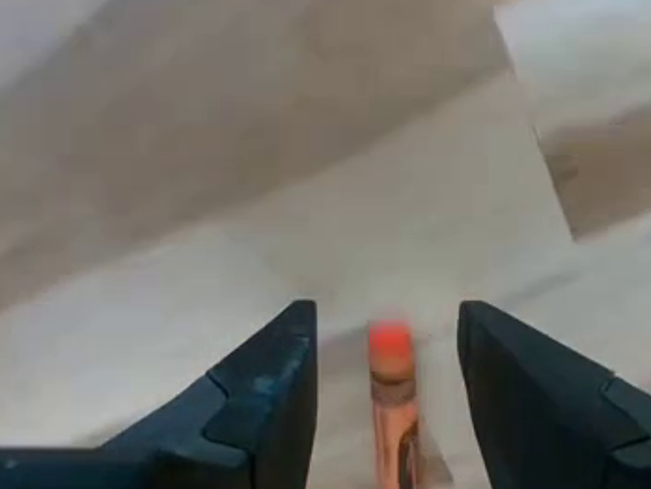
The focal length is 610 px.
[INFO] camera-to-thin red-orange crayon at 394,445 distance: 122 millimetres
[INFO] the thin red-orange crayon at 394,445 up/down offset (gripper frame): Down: 27 millimetres
